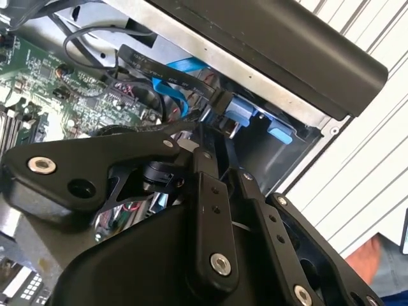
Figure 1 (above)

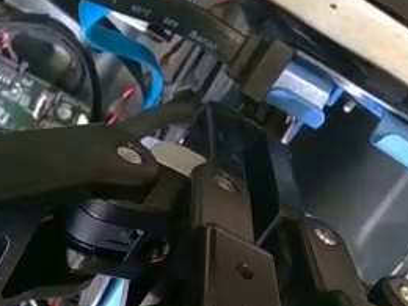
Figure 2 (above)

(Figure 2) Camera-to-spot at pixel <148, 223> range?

~110 mm

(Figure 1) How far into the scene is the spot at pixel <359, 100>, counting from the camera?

~141 mm

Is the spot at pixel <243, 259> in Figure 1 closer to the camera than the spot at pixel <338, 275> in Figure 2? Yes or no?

Yes

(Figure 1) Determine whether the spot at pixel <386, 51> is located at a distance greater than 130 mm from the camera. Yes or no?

Yes

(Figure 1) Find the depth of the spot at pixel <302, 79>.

~138 mm

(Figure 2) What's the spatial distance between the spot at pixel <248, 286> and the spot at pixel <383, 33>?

~75 mm

